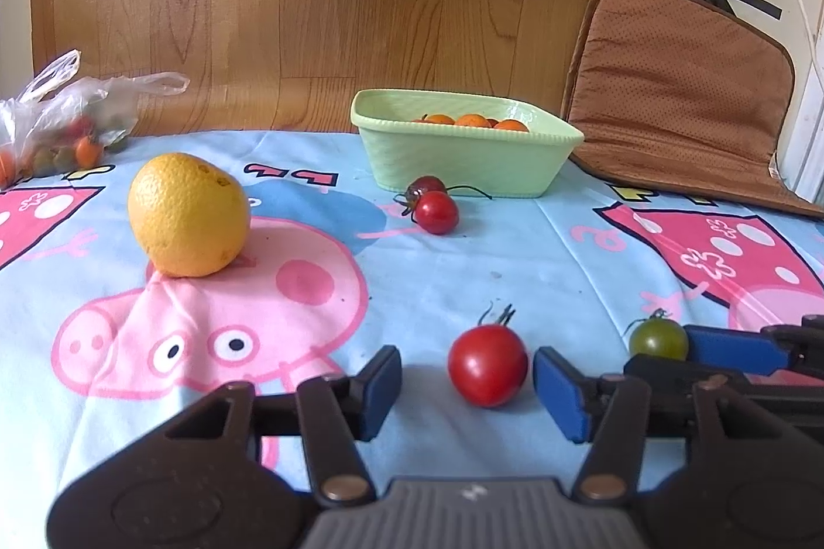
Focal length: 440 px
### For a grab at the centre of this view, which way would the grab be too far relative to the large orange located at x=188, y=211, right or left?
Right

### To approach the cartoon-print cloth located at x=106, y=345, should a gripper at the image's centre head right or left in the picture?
Left

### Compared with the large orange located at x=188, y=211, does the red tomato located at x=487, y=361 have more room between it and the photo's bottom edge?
No

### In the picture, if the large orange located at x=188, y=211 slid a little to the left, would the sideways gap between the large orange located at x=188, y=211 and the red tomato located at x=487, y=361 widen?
Yes

